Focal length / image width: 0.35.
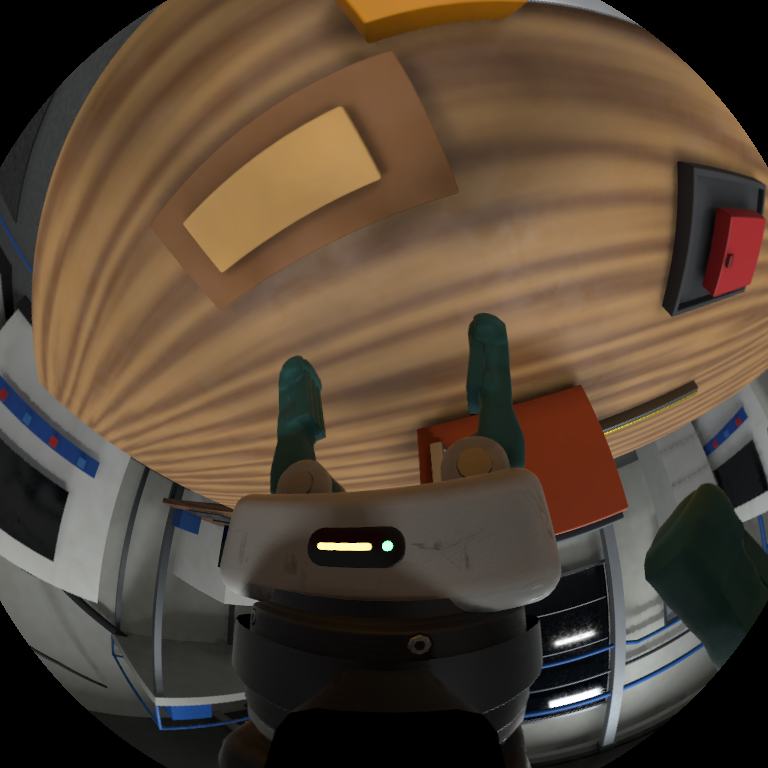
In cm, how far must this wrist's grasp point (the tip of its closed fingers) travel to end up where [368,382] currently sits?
16.4

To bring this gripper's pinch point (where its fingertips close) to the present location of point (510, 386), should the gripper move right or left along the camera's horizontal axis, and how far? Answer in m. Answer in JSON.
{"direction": "right", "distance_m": 0.038}

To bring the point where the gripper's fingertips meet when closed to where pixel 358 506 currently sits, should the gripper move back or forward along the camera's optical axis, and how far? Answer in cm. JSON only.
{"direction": "back", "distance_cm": 7.4}

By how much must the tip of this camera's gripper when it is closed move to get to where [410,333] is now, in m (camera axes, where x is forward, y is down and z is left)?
(0.111, -0.030, -0.021)

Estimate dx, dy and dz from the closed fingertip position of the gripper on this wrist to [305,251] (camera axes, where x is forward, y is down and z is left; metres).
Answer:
(0.017, -0.064, 0.049)

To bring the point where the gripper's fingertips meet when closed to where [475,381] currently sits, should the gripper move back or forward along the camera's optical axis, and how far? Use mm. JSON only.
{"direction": "back", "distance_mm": 39}

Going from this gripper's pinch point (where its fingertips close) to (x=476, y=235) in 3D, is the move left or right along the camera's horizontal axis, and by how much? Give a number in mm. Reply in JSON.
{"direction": "right", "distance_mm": 63}

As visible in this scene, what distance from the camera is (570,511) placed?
19.9 centimetres

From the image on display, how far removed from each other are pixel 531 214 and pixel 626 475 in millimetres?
5702

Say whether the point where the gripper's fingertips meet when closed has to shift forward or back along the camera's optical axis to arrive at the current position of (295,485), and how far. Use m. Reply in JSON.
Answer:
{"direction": "back", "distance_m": 0.050}

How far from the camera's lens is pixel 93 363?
0.250 metres

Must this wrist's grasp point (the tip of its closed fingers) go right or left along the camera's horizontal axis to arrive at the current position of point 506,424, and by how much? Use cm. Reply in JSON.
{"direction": "right", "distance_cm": 3.3}

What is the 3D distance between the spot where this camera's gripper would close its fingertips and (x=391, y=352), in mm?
129

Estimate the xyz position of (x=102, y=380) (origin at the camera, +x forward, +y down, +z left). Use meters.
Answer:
(0.284, -0.006, 0.505)

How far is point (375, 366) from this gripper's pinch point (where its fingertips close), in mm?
144

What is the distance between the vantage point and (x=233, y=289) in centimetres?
15.6

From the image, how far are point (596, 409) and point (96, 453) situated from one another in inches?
129.48

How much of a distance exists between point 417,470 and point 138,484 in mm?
5894

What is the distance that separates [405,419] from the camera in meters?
0.340

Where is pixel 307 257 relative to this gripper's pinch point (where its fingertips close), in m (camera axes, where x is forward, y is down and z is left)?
(0.054, -0.079, 0.059)
